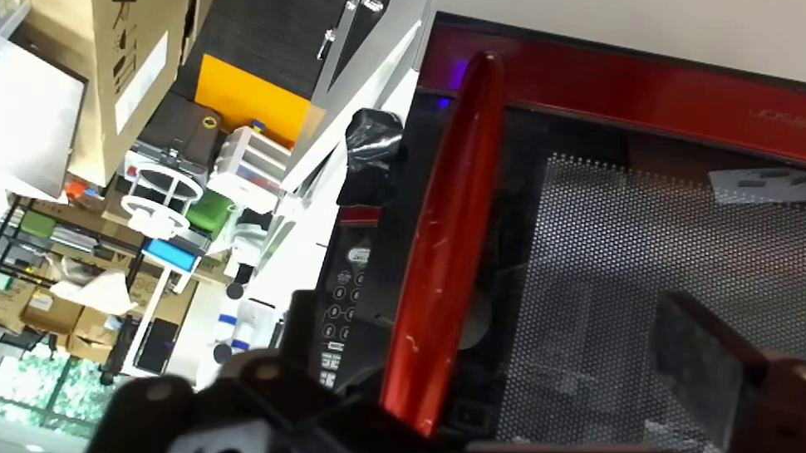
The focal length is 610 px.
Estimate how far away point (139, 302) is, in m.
3.463
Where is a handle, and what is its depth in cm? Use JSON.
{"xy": [444, 268], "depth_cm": 23.7}
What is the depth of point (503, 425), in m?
0.267
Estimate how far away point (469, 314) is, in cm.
27.8
